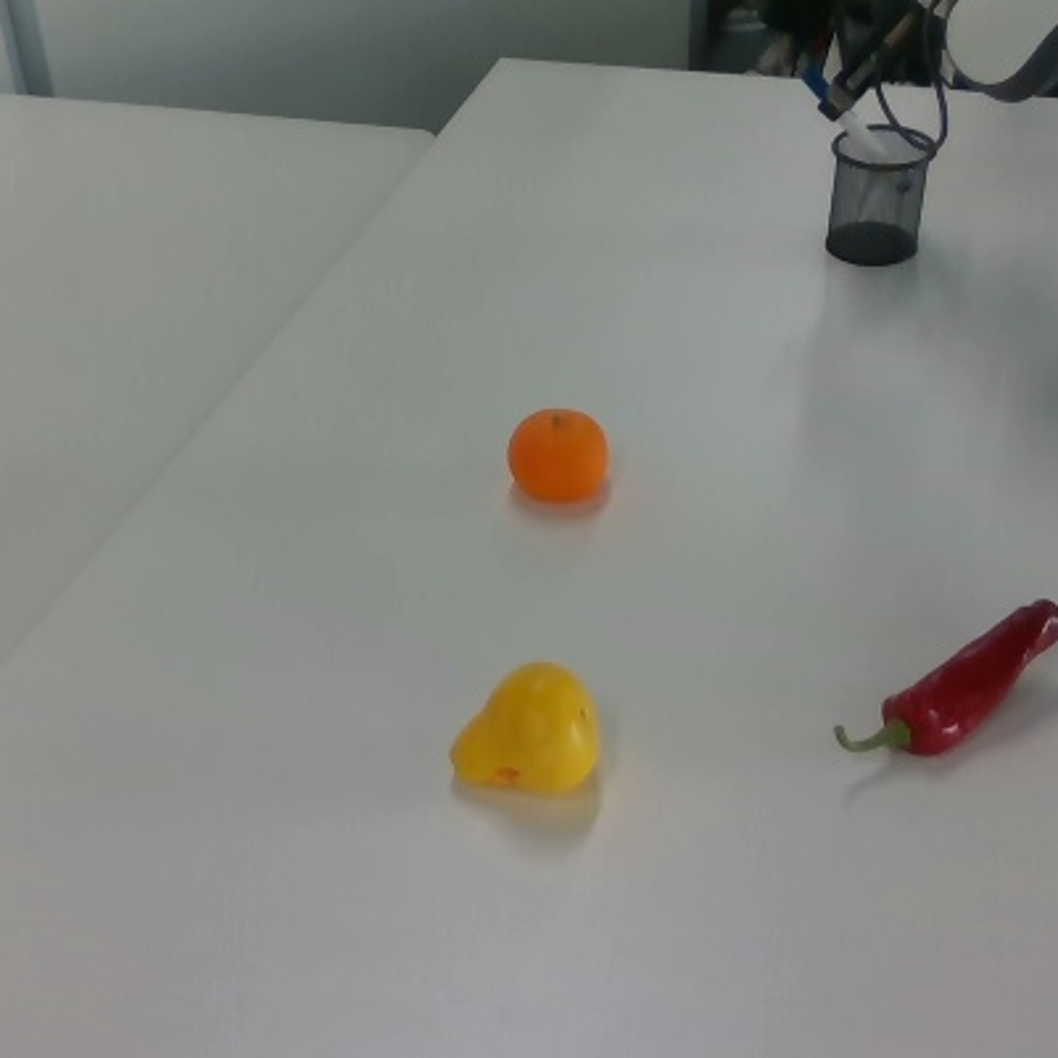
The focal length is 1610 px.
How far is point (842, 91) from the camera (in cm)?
134.3
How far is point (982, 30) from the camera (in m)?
1.11
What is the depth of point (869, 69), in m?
1.33
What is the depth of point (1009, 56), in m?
1.10
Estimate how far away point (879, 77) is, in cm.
135.7
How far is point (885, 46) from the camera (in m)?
1.31
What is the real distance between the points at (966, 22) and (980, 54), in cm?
2.4
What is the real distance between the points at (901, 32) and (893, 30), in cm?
0.7
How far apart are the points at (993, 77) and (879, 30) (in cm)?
20.4
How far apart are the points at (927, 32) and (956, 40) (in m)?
0.16
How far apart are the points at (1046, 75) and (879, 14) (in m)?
0.23
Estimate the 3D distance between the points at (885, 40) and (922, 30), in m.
0.04
